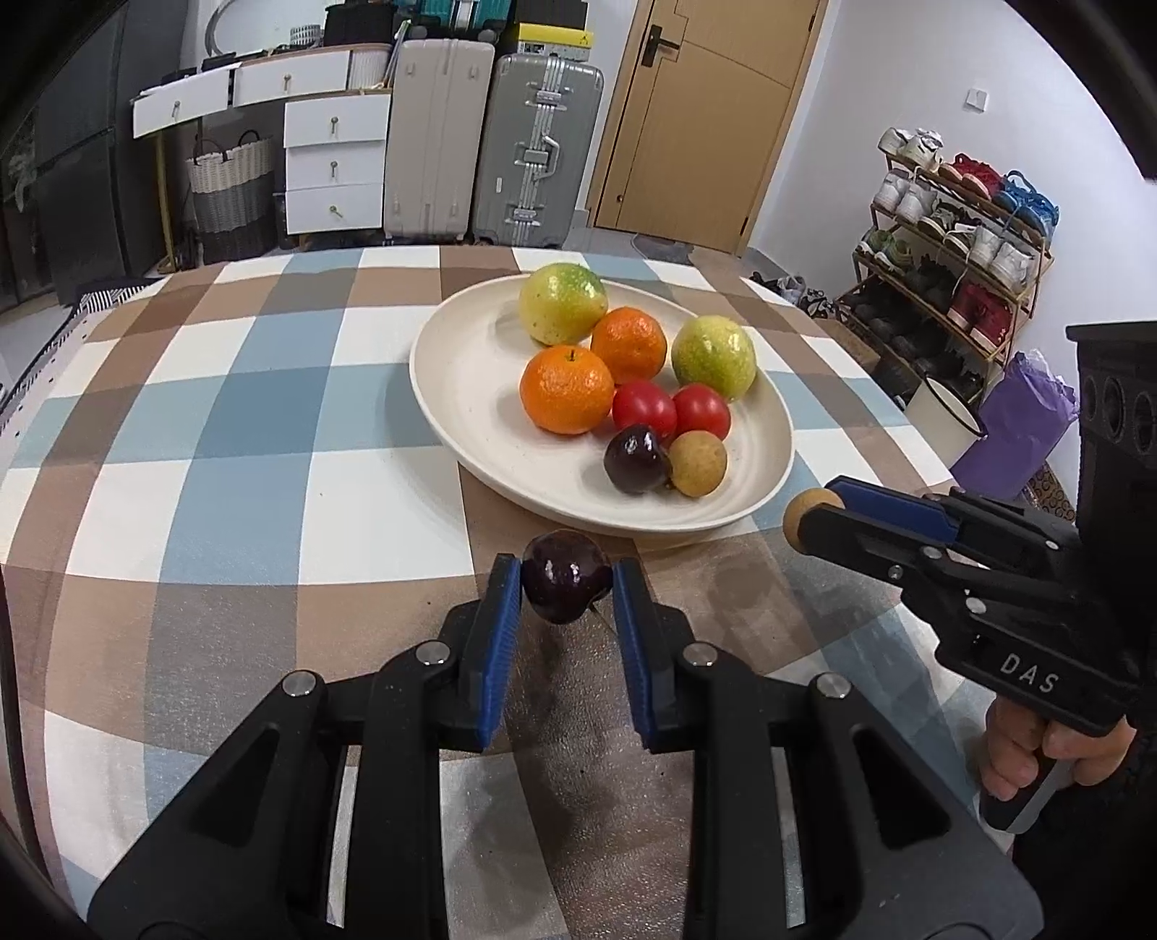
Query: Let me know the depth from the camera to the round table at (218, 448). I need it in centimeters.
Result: 19.9 cm
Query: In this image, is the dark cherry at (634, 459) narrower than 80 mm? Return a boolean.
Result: true
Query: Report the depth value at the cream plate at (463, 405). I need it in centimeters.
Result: 25.5 cm
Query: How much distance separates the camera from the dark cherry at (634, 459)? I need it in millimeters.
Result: 221 mm
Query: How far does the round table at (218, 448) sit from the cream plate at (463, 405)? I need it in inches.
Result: 6.0 in
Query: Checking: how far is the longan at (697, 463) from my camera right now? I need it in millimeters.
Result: 225 mm
